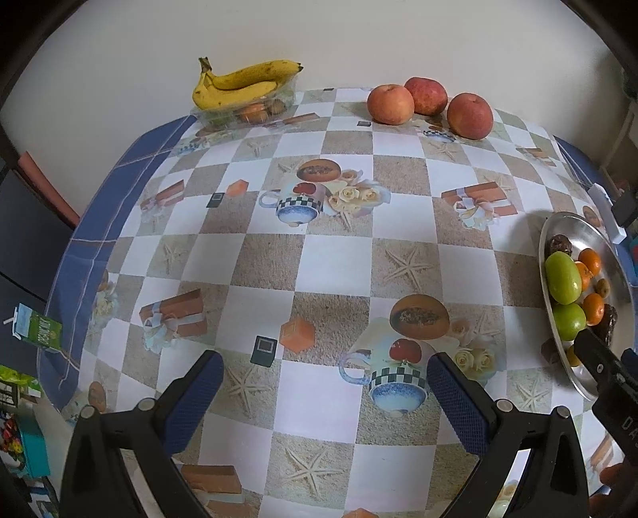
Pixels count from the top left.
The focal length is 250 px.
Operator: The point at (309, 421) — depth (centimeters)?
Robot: 16.7
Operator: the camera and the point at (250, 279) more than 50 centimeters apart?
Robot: No.
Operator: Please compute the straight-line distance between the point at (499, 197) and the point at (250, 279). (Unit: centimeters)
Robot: 29.8
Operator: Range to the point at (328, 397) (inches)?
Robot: 6.8
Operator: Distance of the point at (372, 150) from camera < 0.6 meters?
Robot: Yes.
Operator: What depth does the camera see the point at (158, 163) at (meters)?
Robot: 0.355
